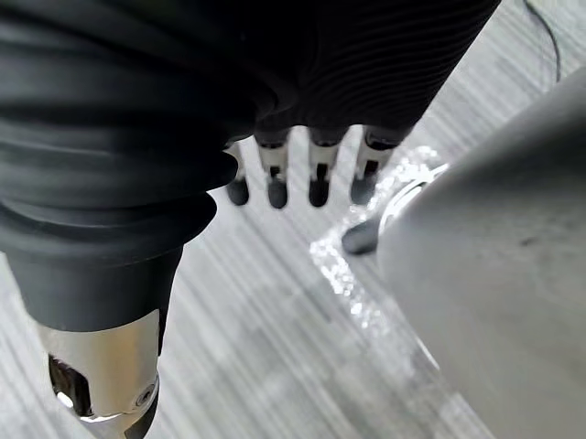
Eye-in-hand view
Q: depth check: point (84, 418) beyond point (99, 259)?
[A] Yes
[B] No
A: [A]
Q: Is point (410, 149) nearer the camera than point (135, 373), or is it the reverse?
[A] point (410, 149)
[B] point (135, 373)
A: [B]
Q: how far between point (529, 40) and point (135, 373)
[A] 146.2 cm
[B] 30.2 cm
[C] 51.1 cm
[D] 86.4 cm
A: [D]
